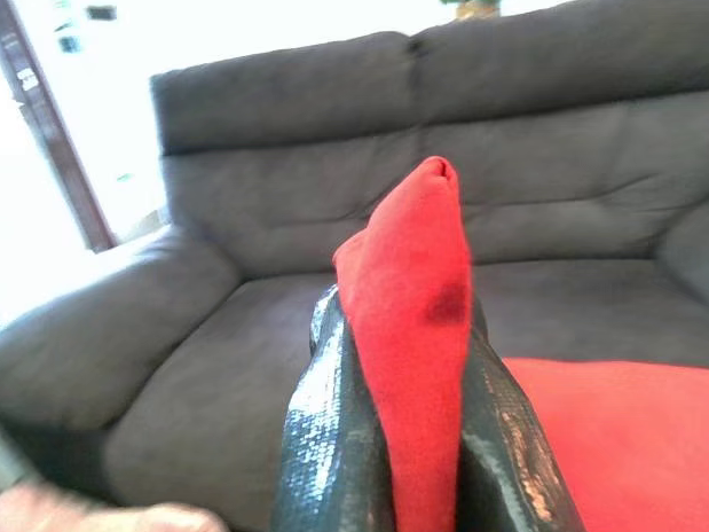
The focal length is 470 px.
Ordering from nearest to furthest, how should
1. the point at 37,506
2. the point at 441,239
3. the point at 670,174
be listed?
the point at 441,239, the point at 37,506, the point at 670,174

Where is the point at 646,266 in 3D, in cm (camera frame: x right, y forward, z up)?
(54.7, 85.9, -0.1)

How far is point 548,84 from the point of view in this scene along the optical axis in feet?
2.91

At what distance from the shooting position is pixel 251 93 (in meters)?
1.01

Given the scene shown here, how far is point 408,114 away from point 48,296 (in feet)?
2.58

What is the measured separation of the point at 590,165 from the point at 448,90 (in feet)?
1.04

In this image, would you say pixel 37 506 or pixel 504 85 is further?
pixel 504 85

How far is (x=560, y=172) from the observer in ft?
2.97

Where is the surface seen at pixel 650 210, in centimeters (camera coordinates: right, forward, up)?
(56.9, 88.1, 10.7)

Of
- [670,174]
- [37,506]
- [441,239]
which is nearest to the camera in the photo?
[441,239]

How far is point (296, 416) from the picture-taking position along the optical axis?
6.1 centimetres

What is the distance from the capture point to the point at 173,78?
3.515ft

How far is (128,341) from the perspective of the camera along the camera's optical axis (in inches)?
31.71

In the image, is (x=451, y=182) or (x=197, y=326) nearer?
(x=451, y=182)

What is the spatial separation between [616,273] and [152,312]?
0.86 meters

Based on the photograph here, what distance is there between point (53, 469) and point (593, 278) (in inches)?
39.29

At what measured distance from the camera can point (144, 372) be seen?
0.80m

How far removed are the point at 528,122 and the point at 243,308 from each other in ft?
2.25

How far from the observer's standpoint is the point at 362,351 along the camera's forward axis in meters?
0.06

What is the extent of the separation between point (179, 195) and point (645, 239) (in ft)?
3.35

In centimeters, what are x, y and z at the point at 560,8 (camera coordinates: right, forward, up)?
(39.4, 87.4, 49.1)

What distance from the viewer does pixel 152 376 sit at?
0.81 meters

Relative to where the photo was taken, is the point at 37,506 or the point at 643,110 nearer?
the point at 37,506
